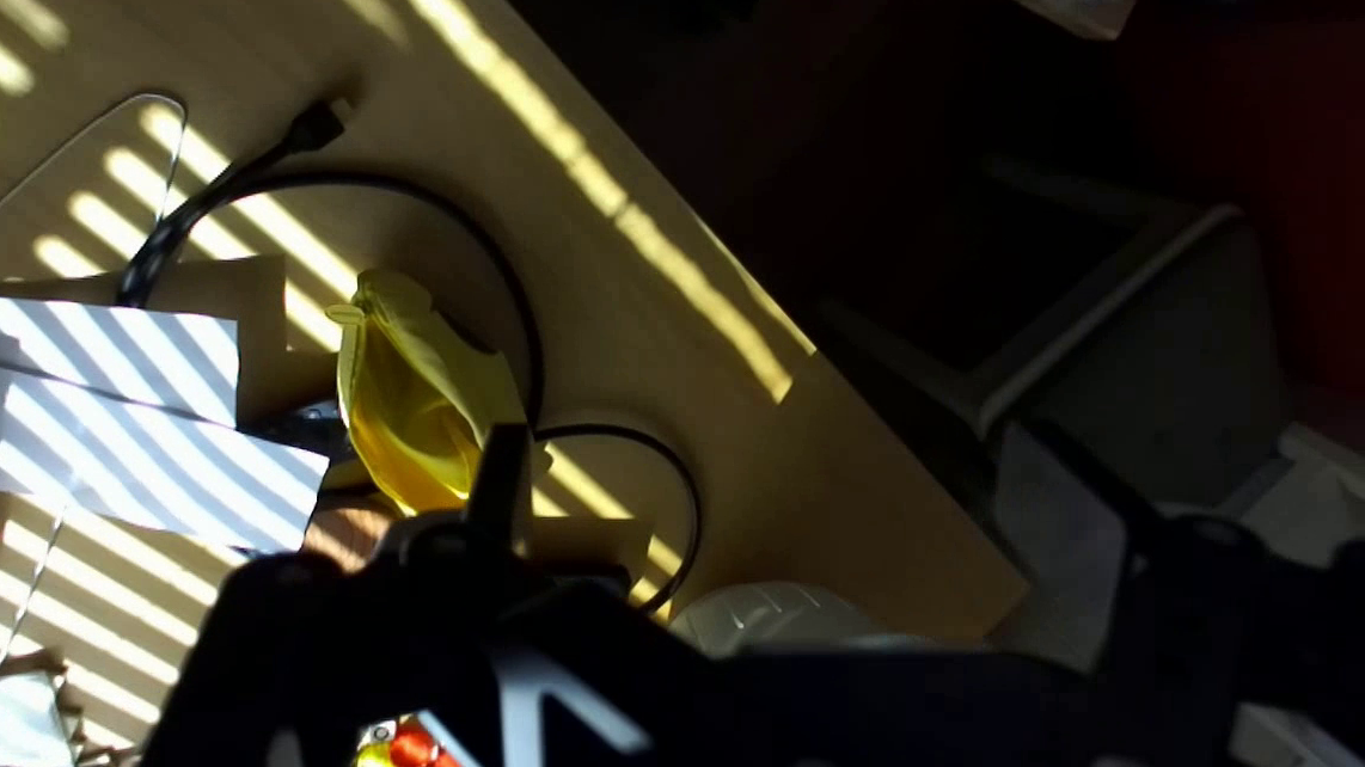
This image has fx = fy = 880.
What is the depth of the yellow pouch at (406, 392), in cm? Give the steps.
Real size ≈ 8.7 cm
Opposite edges: (357, 452), (456, 335)
Apparent size = √((456 − 357)² + (452 − 335)²) = 153 px
Distance from the camera = focal length × real size ÷ apparent size = 880 × 8.7 ÷ 153 = 50.0 cm
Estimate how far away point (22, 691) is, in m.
0.542
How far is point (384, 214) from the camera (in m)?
0.510
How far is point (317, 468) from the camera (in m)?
0.524
